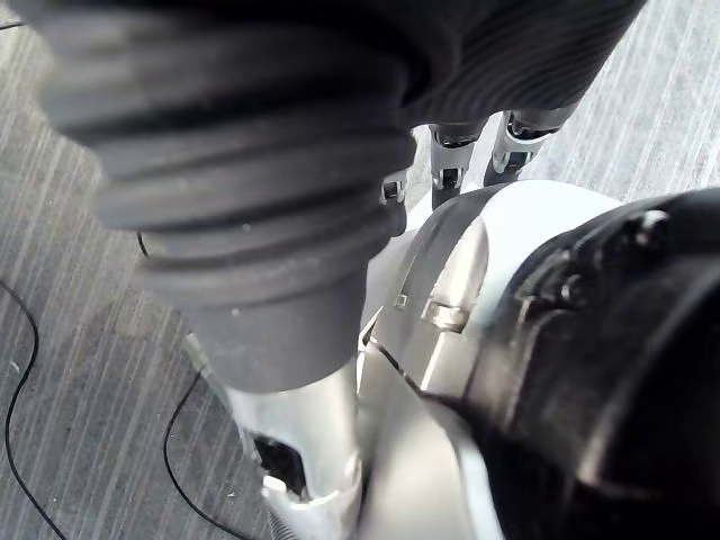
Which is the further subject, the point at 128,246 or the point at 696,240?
the point at 128,246

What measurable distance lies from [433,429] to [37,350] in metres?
0.738

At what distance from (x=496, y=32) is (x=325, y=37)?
3.7 centimetres

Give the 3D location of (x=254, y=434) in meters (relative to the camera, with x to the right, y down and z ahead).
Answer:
(-0.018, 0.027, 0.062)

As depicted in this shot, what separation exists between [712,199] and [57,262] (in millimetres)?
791

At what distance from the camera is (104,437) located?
57.2cm

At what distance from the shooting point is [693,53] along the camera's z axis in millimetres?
632

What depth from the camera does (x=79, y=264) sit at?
593 mm

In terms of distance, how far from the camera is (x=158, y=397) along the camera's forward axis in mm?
576

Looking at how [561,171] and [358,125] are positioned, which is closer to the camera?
[358,125]

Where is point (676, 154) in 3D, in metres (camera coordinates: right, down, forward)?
(0.622, -0.249, 0.640)

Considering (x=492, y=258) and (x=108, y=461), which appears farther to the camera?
(x=108, y=461)

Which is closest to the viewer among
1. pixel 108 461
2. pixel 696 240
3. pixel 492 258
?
pixel 696 240

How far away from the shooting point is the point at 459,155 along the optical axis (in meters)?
0.165

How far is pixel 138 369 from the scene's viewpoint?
581 millimetres

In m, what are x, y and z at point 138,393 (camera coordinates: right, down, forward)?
(-0.363, 0.185, 0.577)

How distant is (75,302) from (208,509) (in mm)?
423

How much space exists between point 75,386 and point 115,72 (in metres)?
0.723

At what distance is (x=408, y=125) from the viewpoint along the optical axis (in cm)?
8.0

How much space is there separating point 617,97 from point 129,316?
96.8 cm

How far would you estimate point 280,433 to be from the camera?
61mm

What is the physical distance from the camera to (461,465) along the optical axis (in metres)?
0.060

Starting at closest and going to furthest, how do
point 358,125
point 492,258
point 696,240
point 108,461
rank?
point 358,125 → point 696,240 → point 492,258 → point 108,461
